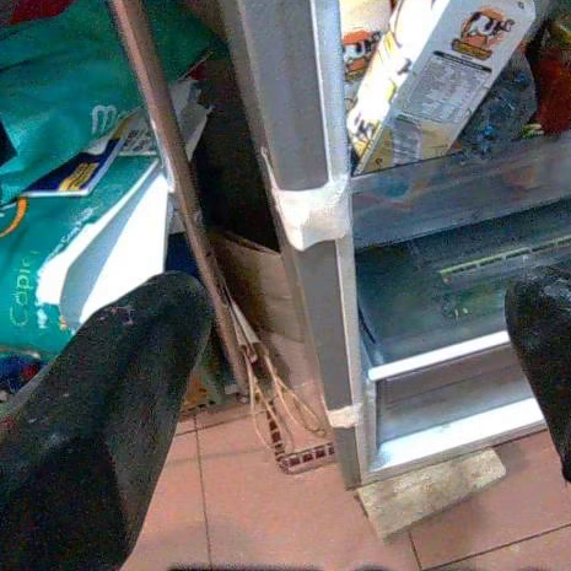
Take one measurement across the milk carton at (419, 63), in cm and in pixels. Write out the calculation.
Actual size ≈ 8.8 cm
Opposite edges: (382, 40), (480, 101)
Apparent size = √((480 − 382)² + (101 − 40)²) = 115 px
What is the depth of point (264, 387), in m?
0.749
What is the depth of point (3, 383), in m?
0.578
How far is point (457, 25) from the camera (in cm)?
32.7
